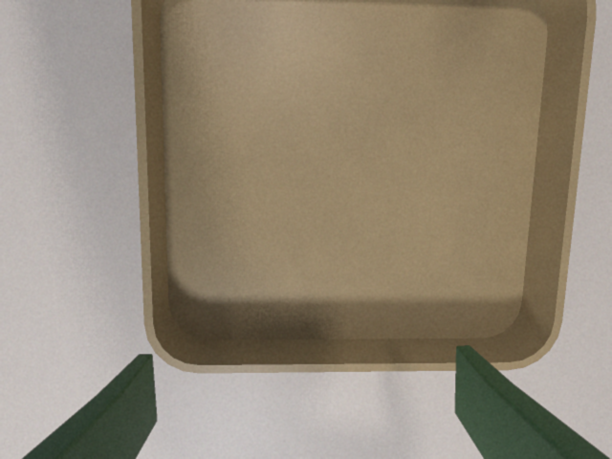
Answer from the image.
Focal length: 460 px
real distance the tray at (357, 180) to pixel (603, 218):
6 in
distance from camera to pixel (276, 276):
10 in
the tray at (357, 180) camera range:
10 in
pixel (406, 312) camera depth:
11 in
